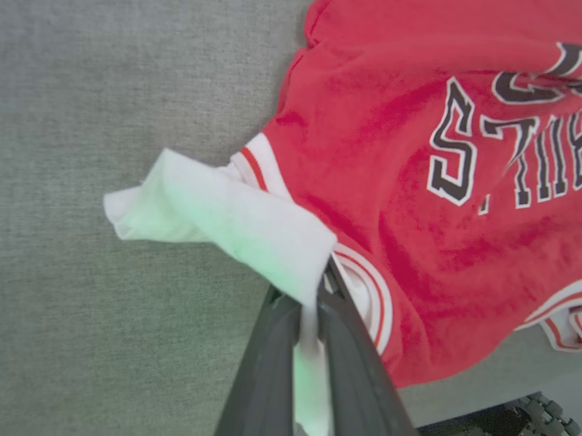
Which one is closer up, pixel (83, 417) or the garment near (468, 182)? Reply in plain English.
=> Pixel (83, 417) is closer to the camera.
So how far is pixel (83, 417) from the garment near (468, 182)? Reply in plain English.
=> Best guess: 0.220m.
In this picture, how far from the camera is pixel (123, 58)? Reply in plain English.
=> Depth: 0.126m.
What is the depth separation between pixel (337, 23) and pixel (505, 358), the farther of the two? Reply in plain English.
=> 0.051m more distance.
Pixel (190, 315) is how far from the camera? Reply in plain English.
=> Roughly 0.137m.
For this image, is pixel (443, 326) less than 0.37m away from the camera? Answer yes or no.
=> Yes.
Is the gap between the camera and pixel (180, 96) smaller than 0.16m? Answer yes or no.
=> Yes.
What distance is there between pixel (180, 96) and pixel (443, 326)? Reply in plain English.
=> Approximately 0.166m.
